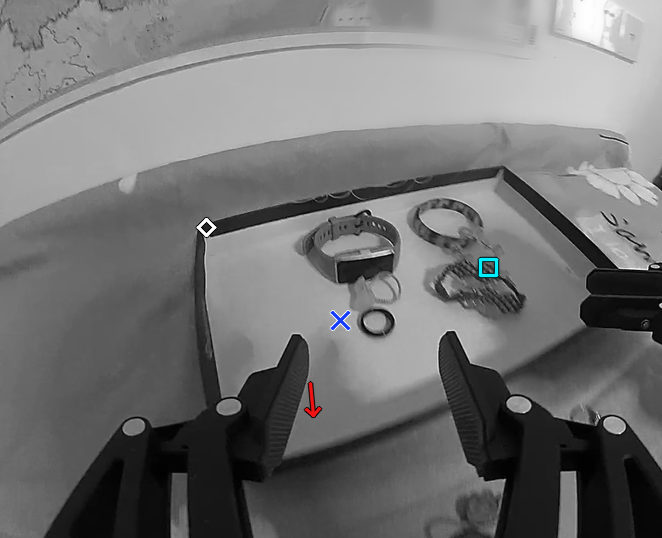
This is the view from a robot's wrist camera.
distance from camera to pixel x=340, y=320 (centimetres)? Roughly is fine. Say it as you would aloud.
twenty-two centimetres
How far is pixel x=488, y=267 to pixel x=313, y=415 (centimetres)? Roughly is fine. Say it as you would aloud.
sixteen centimetres
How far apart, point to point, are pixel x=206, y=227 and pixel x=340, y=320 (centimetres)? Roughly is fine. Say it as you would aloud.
thirteen centimetres
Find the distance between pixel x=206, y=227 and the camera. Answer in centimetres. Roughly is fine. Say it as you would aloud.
twenty-five centimetres
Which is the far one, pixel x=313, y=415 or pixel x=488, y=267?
pixel x=488, y=267
